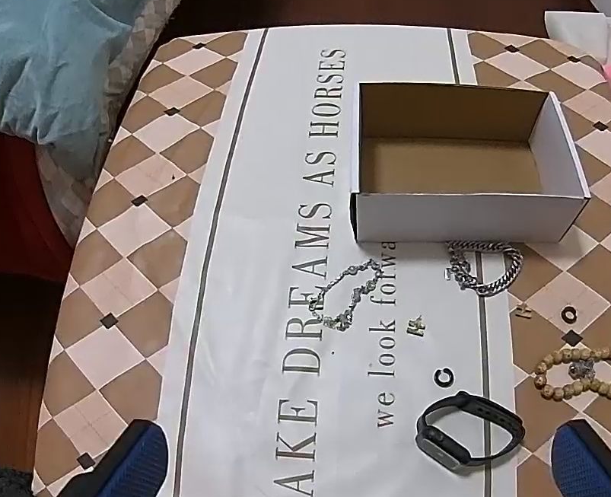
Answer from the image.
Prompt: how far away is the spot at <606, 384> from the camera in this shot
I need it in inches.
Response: 11.6 inches.

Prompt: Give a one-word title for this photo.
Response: Accessories

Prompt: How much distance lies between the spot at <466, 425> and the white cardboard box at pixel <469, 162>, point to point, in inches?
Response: 9.4 inches.

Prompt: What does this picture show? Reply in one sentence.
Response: An open, empty box sits on a covered table with bracelets, a dark smartwatch-style band and a few tiny items scattered near it.

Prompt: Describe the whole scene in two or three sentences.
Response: A table is covered with a brown and cream diamond-patterned cloth that has a white strip with printed lettering running along it. On it are an open white box with a brown inside, silver-coloured chain bracelets, a beaded bracelet, a black wristband and some small loose pieces. Light blue fabric shows at the upper left, and two dark blue gripper tips poke in at the bottom.

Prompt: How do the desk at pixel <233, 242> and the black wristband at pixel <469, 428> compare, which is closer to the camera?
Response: The black wristband.

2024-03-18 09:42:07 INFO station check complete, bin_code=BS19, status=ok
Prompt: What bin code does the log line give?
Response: The bin code is BS19.

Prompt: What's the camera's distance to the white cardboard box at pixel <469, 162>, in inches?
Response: 16.3 inches.

